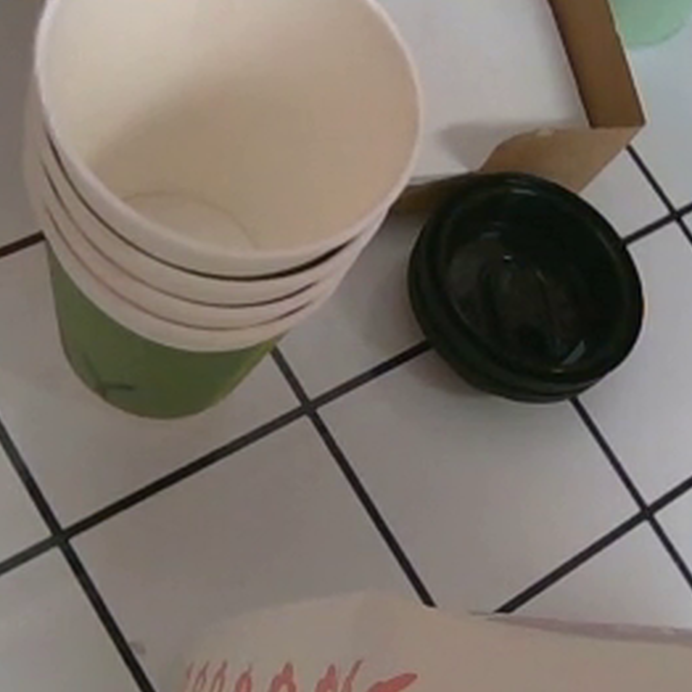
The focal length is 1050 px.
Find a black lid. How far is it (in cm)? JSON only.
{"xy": [524, 281], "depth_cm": 40.8}
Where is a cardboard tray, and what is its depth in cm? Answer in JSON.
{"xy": [563, 154], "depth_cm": 40.3}
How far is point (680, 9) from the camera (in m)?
0.470
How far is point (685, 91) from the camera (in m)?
0.491
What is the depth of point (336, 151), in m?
0.277
